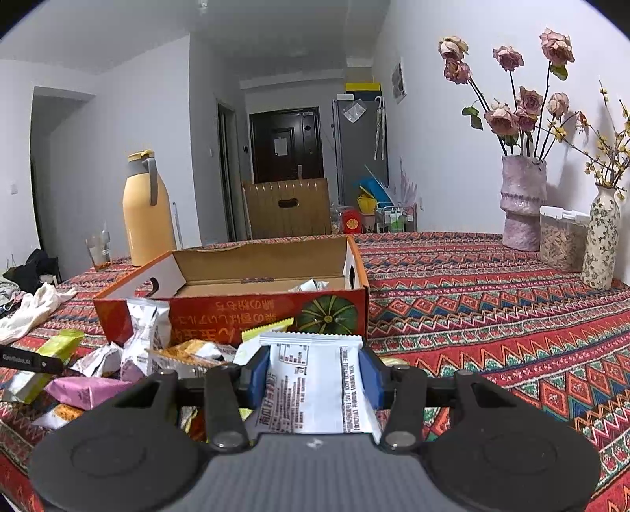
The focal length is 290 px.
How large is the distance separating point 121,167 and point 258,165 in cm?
256.2

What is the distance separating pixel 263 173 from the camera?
4740 millimetres

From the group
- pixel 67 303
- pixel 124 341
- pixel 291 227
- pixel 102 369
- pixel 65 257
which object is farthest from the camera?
pixel 65 257

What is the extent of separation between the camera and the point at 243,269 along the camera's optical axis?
49.7 cm

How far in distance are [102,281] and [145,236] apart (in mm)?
167

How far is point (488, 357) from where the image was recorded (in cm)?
25.0

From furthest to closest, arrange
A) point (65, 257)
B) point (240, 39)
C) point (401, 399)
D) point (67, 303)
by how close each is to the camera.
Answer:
point (65, 257)
point (240, 39)
point (67, 303)
point (401, 399)

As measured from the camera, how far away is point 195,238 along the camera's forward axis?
2858mm

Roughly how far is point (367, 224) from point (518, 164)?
1617mm

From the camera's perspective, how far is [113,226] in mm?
2772

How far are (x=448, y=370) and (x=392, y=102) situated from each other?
9.146ft

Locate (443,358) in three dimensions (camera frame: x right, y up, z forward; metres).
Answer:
(0.124, -0.072, 0.261)

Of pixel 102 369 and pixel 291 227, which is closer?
pixel 102 369

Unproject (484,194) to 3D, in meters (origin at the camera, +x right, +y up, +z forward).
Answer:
(0.692, 0.369, 1.019)

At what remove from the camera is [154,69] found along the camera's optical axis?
215.4 cm

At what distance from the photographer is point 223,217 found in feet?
11.478

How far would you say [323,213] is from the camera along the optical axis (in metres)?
1.331

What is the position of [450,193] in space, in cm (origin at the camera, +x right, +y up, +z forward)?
(71.2, 48.2, 138.3)

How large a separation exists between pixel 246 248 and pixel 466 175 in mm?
1150

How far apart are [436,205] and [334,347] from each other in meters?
1.717

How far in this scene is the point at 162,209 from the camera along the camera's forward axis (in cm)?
68.6

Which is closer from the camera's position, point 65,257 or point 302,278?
point 302,278

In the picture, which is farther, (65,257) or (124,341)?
(65,257)
